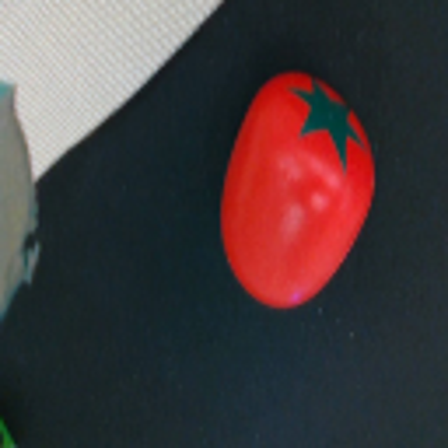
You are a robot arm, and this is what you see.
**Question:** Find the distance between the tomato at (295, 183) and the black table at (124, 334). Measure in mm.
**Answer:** 98

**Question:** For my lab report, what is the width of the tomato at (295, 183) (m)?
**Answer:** 0.047

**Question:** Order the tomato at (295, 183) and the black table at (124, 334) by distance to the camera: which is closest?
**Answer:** tomato

